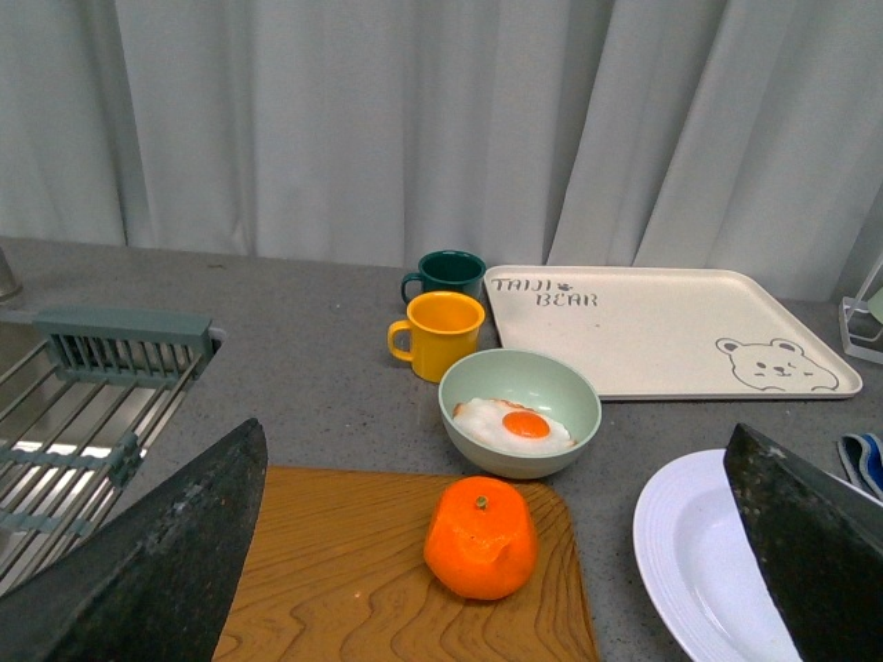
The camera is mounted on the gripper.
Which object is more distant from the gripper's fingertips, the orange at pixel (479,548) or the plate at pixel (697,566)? the plate
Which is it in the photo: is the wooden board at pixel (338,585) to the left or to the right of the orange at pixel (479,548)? left
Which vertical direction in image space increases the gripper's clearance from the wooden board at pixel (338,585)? up
